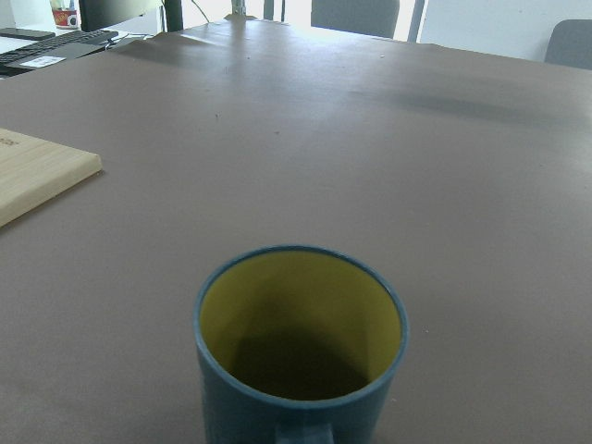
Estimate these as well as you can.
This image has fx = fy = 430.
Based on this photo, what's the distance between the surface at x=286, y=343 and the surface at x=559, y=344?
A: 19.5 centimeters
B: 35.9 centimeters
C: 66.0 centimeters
A
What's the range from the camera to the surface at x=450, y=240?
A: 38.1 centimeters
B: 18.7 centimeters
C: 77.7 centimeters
A
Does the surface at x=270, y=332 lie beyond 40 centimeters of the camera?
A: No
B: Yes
A
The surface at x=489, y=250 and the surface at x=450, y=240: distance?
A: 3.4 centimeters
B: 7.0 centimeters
A
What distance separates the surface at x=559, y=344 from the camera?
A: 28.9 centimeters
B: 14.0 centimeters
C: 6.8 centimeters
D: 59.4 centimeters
A
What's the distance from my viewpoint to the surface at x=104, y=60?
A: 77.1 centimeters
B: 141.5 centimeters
A
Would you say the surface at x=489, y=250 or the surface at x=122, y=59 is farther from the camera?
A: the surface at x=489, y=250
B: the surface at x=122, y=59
B
